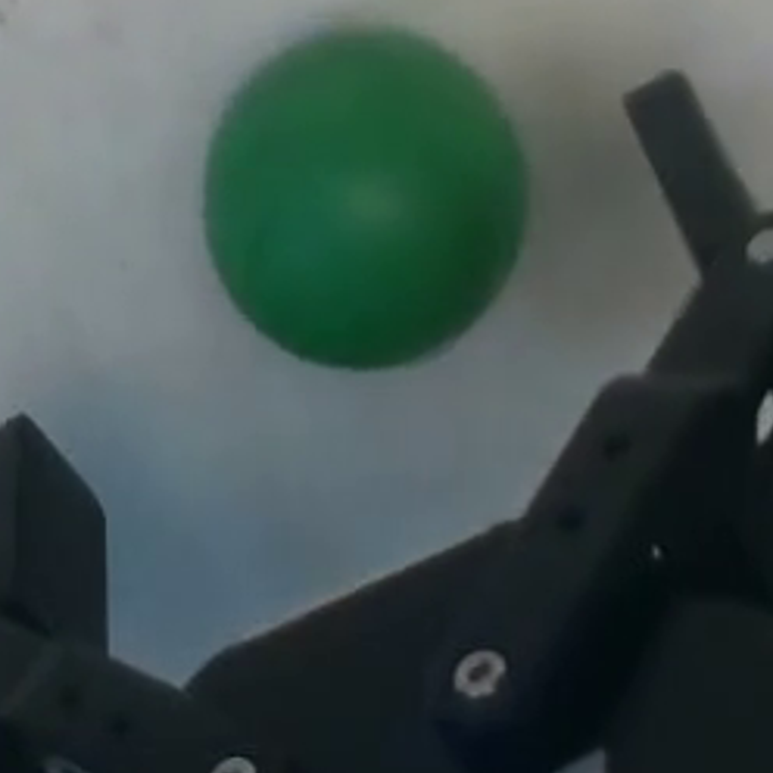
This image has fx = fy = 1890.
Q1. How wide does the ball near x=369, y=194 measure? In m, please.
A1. 0.042 m

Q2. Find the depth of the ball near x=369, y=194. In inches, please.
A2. 9.2 in

